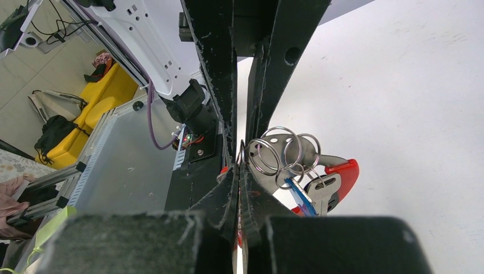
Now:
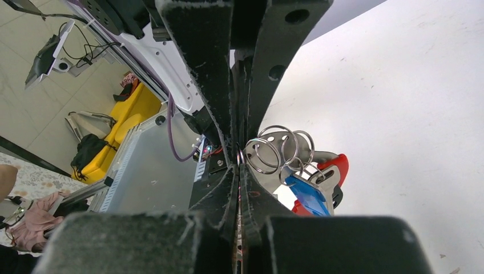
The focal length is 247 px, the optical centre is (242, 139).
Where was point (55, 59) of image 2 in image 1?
[22, 33]
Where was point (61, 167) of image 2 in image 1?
[24, 149]
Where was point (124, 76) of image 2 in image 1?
[96, 55]
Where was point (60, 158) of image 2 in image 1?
[22, 139]
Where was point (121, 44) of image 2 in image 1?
[99, 23]
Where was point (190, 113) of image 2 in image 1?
[171, 98]
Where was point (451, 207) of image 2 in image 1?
[411, 201]
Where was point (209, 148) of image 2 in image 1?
[189, 136]
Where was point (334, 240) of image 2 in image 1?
on the gripper
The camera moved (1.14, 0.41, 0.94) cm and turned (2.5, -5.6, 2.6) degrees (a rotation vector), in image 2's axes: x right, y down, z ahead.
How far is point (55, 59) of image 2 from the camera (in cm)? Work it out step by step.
Same point in image 1: (22, 33)
Lens distortion: small
Corrected for the turn = (22, 33) rotated by (-2.5, 5.6, -2.6) degrees = (61, 62)
Parallax in x = 61 - 55 = 6 px, too small to triangulate
Depth by eye: about 64.7 cm
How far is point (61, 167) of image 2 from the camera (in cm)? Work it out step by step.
Same point in image 1: (24, 149)
Lens distortion: small
Corrected for the turn = (24, 149) rotated by (-2.5, 5.6, -2.6) degrees = (64, 167)
Parallax in x = 64 - 61 = 3 px, too small to triangulate
Depth by eye: about 234.7 cm
